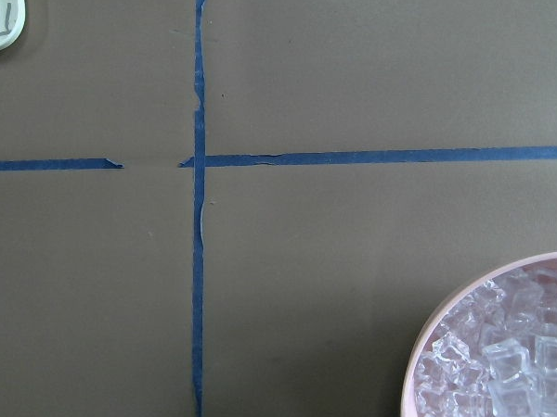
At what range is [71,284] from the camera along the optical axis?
1.317 ft

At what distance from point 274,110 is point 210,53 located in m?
0.079

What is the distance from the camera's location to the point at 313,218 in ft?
1.196

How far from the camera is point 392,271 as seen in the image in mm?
353

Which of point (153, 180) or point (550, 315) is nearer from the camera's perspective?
point (550, 315)

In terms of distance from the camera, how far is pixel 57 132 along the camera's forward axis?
40.4 cm

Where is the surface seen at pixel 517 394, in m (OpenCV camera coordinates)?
(0.158, 0.123, 0.287)

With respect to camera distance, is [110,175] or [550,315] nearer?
[550,315]

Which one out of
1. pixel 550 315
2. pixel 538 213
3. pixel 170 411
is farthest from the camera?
pixel 170 411

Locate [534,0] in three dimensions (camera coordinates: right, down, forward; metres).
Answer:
(0.200, -0.163, 0.334)

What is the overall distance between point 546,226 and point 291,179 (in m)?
0.203

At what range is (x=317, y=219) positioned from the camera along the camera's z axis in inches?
14.32

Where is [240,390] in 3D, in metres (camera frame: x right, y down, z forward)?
(-0.033, 0.159, 0.375)

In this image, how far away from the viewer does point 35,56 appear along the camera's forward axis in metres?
0.408

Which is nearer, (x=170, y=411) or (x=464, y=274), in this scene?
(x=464, y=274)

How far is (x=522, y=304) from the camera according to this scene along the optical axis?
0.287m

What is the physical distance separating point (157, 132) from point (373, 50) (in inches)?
7.93

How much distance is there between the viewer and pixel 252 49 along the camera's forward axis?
373 millimetres

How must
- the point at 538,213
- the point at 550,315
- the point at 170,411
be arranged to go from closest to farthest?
1. the point at 550,315
2. the point at 538,213
3. the point at 170,411

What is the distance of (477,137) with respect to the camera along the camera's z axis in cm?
34.2

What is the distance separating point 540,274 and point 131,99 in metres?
0.357

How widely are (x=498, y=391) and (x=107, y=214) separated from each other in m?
0.345

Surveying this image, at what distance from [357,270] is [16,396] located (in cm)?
34.7
